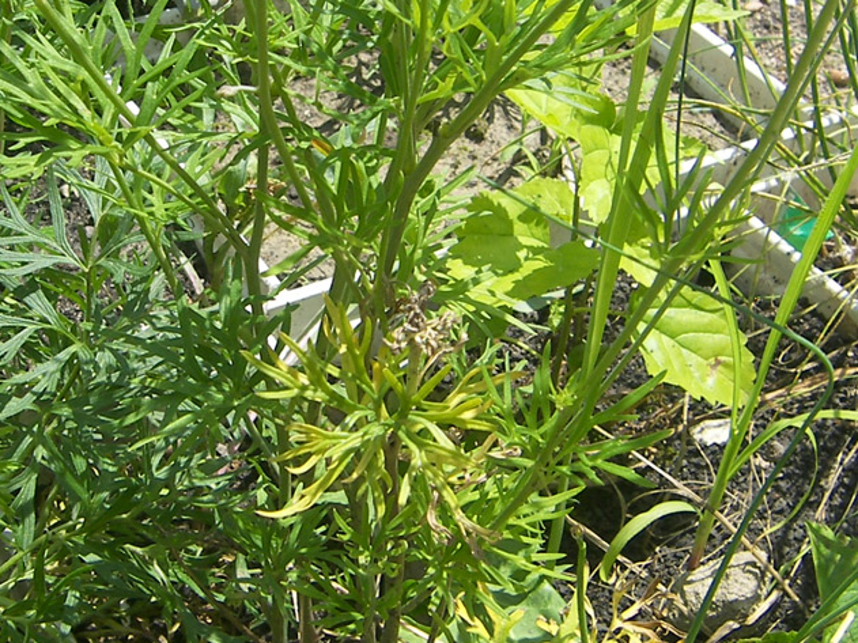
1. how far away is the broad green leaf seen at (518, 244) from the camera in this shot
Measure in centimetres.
around 113 cm
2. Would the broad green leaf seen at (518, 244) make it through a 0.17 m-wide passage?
yes
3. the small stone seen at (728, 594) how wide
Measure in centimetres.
around 4 cm
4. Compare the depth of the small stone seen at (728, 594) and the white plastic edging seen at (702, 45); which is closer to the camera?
the small stone
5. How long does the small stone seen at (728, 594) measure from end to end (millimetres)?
around 59 mm
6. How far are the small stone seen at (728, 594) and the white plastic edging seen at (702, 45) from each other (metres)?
around 0.49 m
